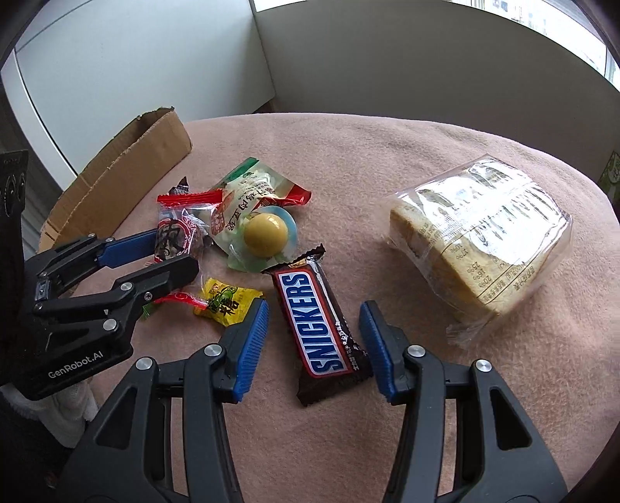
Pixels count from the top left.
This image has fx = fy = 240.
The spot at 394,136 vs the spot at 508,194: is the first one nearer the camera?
Nope
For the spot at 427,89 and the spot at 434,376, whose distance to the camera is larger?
The spot at 427,89
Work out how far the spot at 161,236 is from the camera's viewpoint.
0.135 m
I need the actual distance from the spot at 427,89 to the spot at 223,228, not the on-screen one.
0.600 m
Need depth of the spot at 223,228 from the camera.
0.168 m
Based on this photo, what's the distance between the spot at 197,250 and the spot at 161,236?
0.027 m
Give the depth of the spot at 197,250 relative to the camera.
0.148 m
